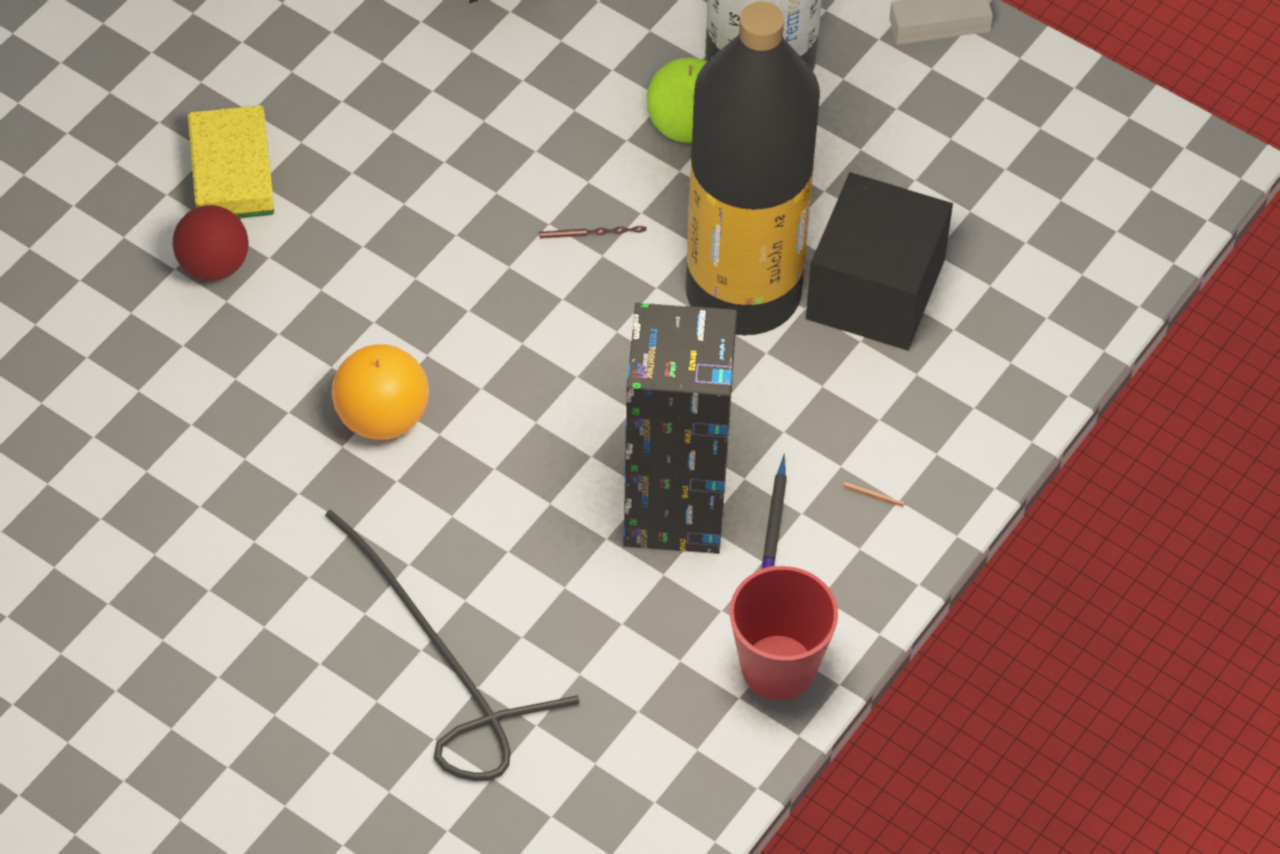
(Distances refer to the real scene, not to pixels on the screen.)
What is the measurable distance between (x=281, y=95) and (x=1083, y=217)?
629 millimetres

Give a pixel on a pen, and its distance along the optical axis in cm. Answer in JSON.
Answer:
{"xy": [775, 516], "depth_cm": 244.6}

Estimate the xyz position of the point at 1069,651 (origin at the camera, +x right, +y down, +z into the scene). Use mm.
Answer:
(418, 218, 3318)

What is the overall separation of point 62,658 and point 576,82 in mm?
630

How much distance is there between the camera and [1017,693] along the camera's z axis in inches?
129.58

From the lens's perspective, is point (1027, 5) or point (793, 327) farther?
point (1027, 5)

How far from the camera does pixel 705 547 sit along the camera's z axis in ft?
7.98

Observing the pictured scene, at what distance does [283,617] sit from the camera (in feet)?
7.89

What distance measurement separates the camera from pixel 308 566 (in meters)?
2.43

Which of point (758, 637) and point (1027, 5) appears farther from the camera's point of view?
point (1027, 5)

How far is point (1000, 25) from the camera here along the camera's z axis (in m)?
2.71

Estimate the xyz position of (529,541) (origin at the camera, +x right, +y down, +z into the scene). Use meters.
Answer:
(-0.079, 0.082, 2.442)

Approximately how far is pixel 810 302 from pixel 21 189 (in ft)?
2.00

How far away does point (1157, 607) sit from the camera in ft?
10.98

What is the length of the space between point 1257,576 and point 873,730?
1.391 feet

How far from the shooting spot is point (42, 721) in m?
2.36

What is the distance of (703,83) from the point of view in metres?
2.36

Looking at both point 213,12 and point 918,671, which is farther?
point 918,671
